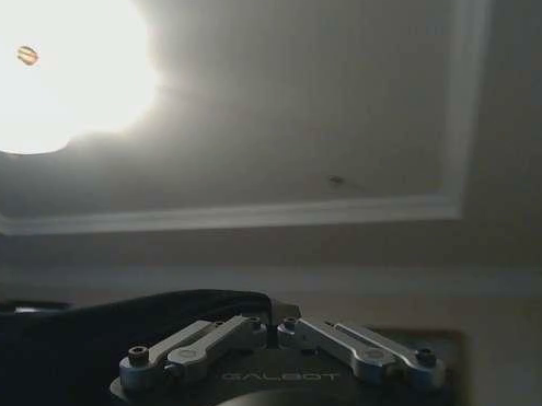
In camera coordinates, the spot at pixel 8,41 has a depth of 131.8cm.
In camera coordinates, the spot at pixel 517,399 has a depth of 246.6cm.
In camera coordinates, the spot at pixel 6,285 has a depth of 383.3cm.
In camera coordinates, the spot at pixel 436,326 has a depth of 279.8cm.
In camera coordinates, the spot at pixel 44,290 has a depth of 375.3cm.
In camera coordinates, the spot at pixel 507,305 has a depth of 271.9cm.
